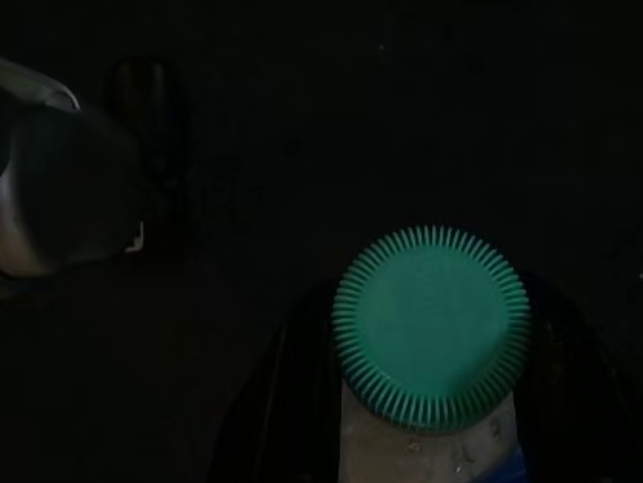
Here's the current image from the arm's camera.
Input: How broad is the green ribbed cap at pixel (x=433, y=308)?
A. 4.4cm
B. 7.4cm
C. 2.7cm
Output: C.
Input: I'd like the distance from the camera to the green ribbed cap at pixel (x=433, y=308).
A. 8.4cm
B. 5.5cm
C. 3.6cm
Output: A.
